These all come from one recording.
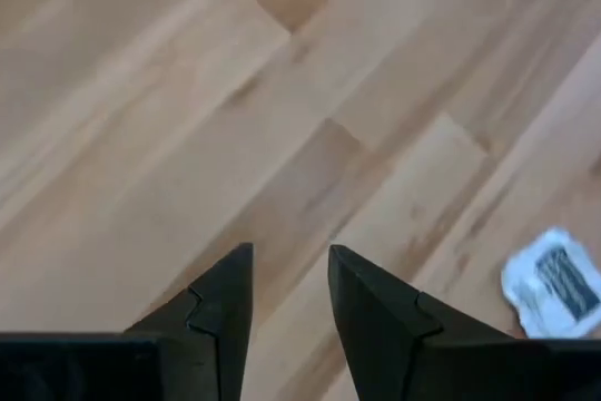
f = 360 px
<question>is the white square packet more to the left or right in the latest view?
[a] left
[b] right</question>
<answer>[b] right</answer>
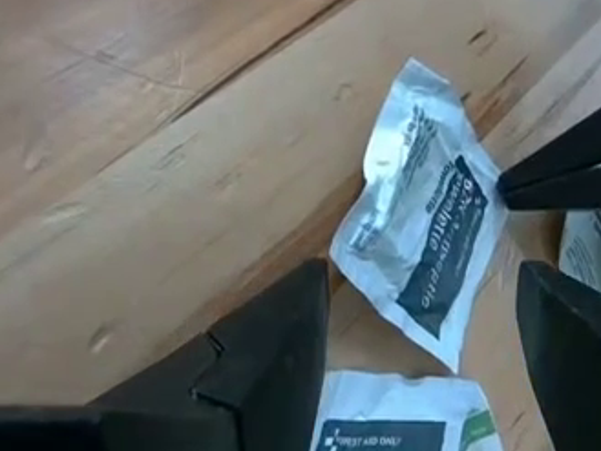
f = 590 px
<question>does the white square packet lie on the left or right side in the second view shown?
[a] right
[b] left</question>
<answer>[a] right</answer>
